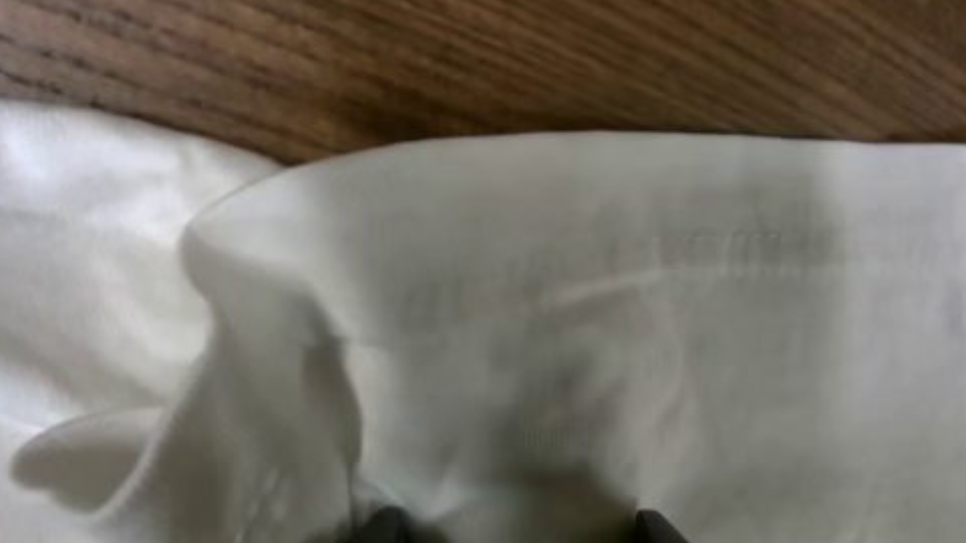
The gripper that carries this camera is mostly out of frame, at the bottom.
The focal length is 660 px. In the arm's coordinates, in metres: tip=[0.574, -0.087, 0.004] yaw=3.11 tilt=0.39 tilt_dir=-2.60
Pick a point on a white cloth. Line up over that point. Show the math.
White cloth: at (516, 332)
Spot straight below the gripper: (512, 530)
Gap right in the picture ≈ 0.002 m
Gap up in the picture ≈ 0.029 m
Picture right, in the arm's axes = (cos(yaw), sin(yaw)) = (cos(3.11), sin(3.11)) = (-1.000, 0.032)
Picture up, in the arm's axes = (-sin(yaw), cos(yaw)) = (-0.032, -1.000)
Move = gap right · picture right + gap up · picture up = 0.002 · (-1.000, 0.032) + 0.029 · (-0.032, -1.000) = (-0.003, -0.029) m
Goal = tip + move = (0.574, -0.087) + (-0.003, -0.029) = (0.571, -0.116) m
Length of the move = √((-0.003)² + (-0.029)²) = 0.029 m
Lined up before the move (within 0.02 m)? 0.029 ≥ 0.02, so no
